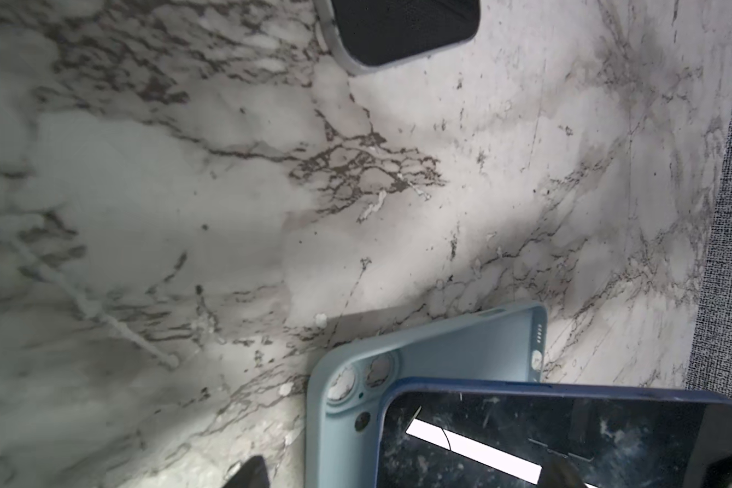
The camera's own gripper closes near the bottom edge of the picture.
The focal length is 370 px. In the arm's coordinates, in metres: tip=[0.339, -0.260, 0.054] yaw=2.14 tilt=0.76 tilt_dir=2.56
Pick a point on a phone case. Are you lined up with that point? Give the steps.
Phone case: pixel (486, 345)
Where the gripper would land if lowered vertically: (313, 408)
Error right in the picture ≈ 0.101 m
Error up in the picture ≈ -0.005 m (measured in the arm's xy plane; from this camera angle, the point appears above the landing spot)
Picture right, in the arm's axes = (cos(yaw), sin(yaw)) = (cos(2.14), sin(2.14)) = (-0.539, 0.842)
Picture up, in the arm's axes = (-sin(yaw), cos(yaw)) = (-0.842, -0.539)
Move = error right × picture right + error up × picture up = 0.101 × (-0.539, 0.842) + (-0.005) × (-0.842, -0.539) = (-0.050, 0.088) m
Goal = tip + move = (0.339, -0.260) + (-0.050, 0.088) = (0.289, -0.172) m
Distance to move = √((-0.050)² + 0.088²) = 0.101 m
Lined up (within 0.02 m)? 0.101 ≥ 0.02, so no
